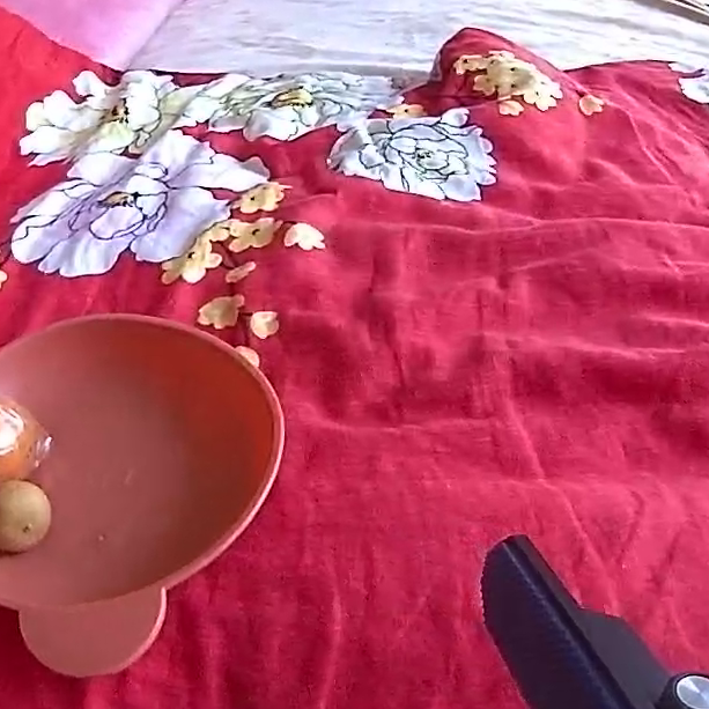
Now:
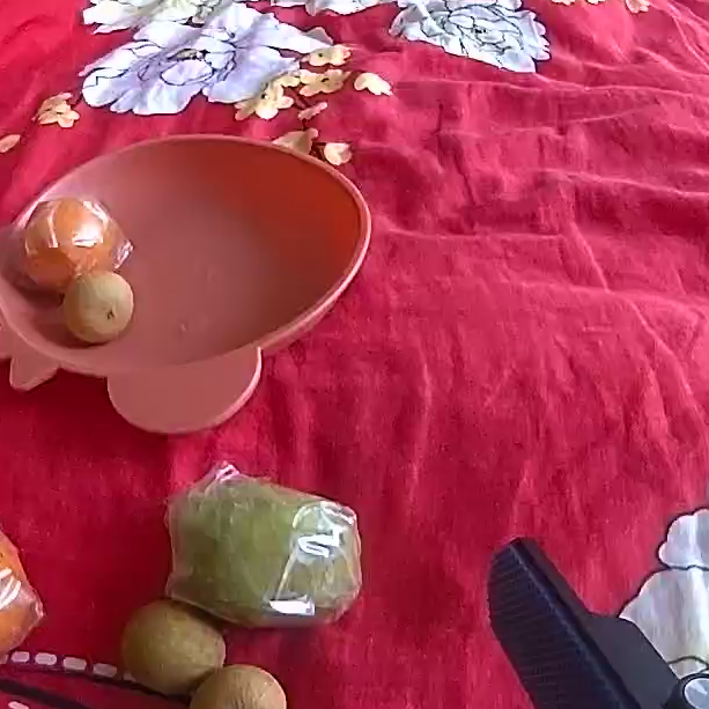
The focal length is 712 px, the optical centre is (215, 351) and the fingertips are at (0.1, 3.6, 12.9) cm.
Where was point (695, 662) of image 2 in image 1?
out of view
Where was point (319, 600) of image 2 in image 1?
out of view
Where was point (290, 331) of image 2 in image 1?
[197, 567]
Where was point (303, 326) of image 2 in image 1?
[211, 559]
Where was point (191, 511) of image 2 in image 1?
out of view
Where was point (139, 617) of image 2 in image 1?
out of view
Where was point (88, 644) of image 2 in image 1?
out of view
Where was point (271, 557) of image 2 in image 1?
out of view
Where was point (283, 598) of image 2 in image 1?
out of view
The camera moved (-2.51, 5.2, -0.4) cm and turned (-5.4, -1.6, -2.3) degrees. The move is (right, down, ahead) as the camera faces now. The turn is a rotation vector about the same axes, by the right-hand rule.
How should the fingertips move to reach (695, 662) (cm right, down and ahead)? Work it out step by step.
Same point in image 1: out of view, so can't triangulate
Depth by eye ≈ 13.4 cm
Right of the camera ≈ 11.9 cm
Down from the camera ≈ 7.7 cm
Offset = (right, down, depth) - fingertips = (11.9, 7.7, 13.4) - (0.1, 3.6, 12.9) = (11.8, 4.1, 0.5) cm
Would closing now pinch that exact spot? no
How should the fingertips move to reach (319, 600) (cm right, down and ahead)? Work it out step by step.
Same point in image 1: out of view, so can't triangulate
Depth by eye ≈ 16.4 cm
Right of the camera ≈ 2.5 cm
Down from the camera ≈ 6.1 cm
Offset = (right, down, depth) - fingertips = (2.5, 6.1, 16.4) - (0.1, 3.6, 12.9) = (2.4, 2.5, 3.5) cm
Would closing now pinch that exact spot? no
